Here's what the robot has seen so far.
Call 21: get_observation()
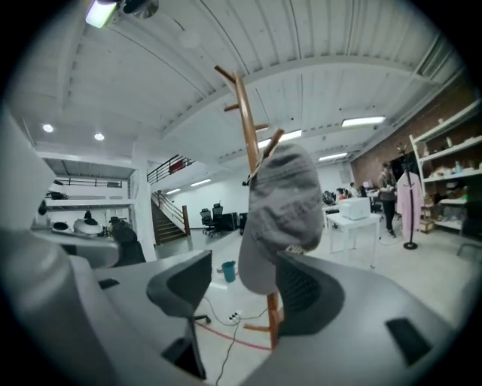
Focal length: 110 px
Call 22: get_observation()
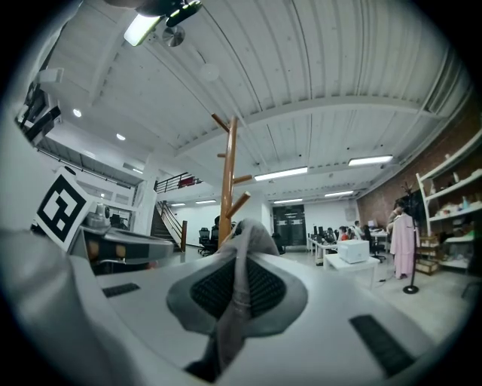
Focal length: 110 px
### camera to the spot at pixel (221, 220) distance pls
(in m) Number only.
0.29

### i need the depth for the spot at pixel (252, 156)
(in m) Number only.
2.50

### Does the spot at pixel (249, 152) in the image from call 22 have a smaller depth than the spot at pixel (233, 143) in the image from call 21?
Yes.

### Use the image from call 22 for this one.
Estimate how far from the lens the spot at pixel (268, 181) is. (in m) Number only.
2.93

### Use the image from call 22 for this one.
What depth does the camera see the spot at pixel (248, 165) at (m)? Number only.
2.86

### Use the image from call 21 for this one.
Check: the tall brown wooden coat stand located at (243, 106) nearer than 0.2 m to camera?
No.

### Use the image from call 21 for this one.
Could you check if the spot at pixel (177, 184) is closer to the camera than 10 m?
Yes.

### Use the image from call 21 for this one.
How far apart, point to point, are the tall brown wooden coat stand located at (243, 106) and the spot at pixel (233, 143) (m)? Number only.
2.88

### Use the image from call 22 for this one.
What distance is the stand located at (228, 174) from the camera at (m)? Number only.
0.33

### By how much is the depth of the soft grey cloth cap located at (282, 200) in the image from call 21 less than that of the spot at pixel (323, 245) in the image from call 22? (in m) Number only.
2.38

